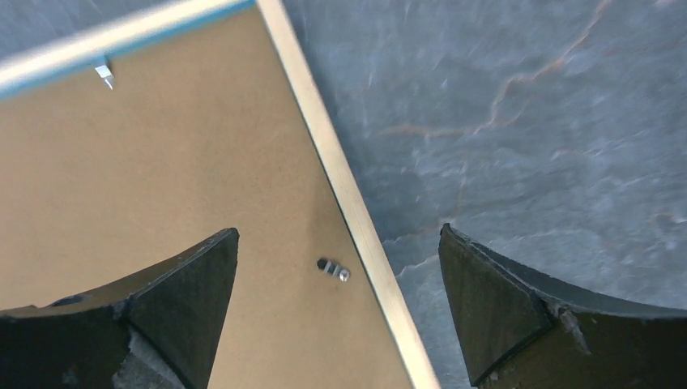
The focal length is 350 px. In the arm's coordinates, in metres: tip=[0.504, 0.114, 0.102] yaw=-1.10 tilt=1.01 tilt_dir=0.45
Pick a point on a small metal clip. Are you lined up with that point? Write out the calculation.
Small metal clip: pixel (332, 267)
Where the gripper would land if it went straight down: (334, 237)
Gap right in the picture ≈ -0.002 m
Gap up in the picture ≈ -0.019 m
Picture right, in the arm's axes = (cos(yaw), sin(yaw)) = (cos(-1.10), sin(-1.10)) = (0.454, -0.891)
Picture up, in the arm's axes = (-sin(yaw), cos(yaw)) = (0.891, 0.454)
Move = gap right * picture right + gap up * picture up = -0.002 * (0.454, -0.891) + (-0.019) * (0.891, 0.454) = (-0.018, -0.007) m
Goal = tip + move = (0.504, 0.114) + (-0.018, -0.007) = (0.486, 0.107) m
Length of the move = sqrt((-0.018)^2 + (-0.007)^2) = 0.019 m
Lined up (within 0.02 m)? 0.019 < 0.02, so yes
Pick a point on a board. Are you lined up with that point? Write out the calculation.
Board: pixel (168, 158)
Where the gripper would land if it went straight down: (334, 237)
Gap right in the picture ≈ -0.113 m
Gap up in the picture ≈ 0.053 m
Picture right, in the arm's axes = (cos(yaw), sin(yaw)) = (cos(-1.10), sin(-1.10)) = (0.454, -0.891)
Picture up, in the arm's axes = (-sin(yaw), cos(yaw)) = (0.891, 0.454)
Move = gap right * picture right + gap up * picture up = -0.113 * (0.454, -0.891) + 0.053 * (0.891, 0.454) = (-0.004, 0.125) m
Goal = tip + move = (0.504, 0.114) + (-0.004, 0.125) = (0.500, 0.239) m
Length of the move = sqrt((-0.004)^2 + 0.125^2) = 0.125 m
Lined up (within 0.02 m)? 0.125 >= 0.02, so no
